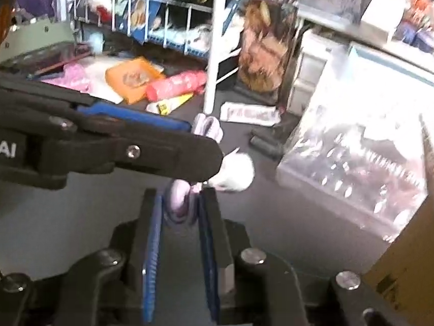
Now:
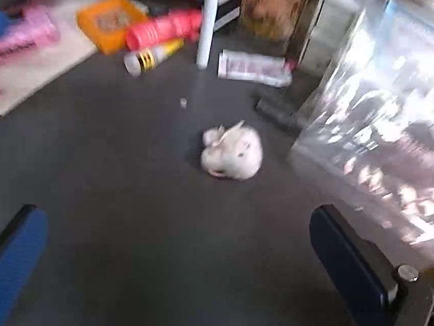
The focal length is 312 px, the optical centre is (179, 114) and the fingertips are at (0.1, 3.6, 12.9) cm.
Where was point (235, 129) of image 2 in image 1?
[231, 154]
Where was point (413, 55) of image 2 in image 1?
[374, 87]
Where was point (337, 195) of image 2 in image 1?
[318, 202]
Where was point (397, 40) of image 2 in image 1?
[360, 77]
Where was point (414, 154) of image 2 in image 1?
[380, 166]
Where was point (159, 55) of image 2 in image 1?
[173, 105]
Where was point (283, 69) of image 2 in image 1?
[274, 113]
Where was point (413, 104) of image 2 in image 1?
[374, 126]
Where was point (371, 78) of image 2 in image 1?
[339, 109]
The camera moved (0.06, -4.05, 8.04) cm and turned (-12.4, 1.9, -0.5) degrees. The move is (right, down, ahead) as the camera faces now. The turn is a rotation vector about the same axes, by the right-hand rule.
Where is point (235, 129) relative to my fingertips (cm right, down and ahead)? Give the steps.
In image 1: (231, 154)
Lens distortion: small
Corrected for the turn = (231, 154) rotated by (12.4, -1.9, 0.5) degrees = (220, 87)
Parallax in y = 87 - 129 = -42 px
Pixels from centre = 87 - 114 = -27 px
Depth = (focal length * move down - pixels from centre * move ahead) / parallax = (312 * (-4.05) - (-27) * 8.04) / (-42) = (-1263.6 - (-217.08)) / (-42) = -1046.52 / (-42) = 24.9 cm
Right of the camera = (x - centre x) * depth / focal length = (235 - 179) * 24.9 / 312 = 4.5 cm
Down from the camera = (y - centre y) * depth / focal length = (129 - 114) * 24.9 / 312 = 1.2 cm
From the fingertips = (right, down, depth) - fingertips = (4.5, 1.2, 24.9) - (0.1, 3.6, 12.9) = (4.4, -2.4, 12.0) cm
Between the fingers? no
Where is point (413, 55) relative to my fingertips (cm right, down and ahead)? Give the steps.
In image 1: (374, 87)
Lens distortion: too large to triangulate
Depth: about 22.3 cm
Right of the camera: about 21.5 cm
Down from the camera: about -5.5 cm
From the fingertips = (right, down, depth) - fingertips = (21.5, -5.5, 22.3) - (0.1, 3.6, 12.9) = (21.4, -9.1, 9.4) cm
Between the fingers? no
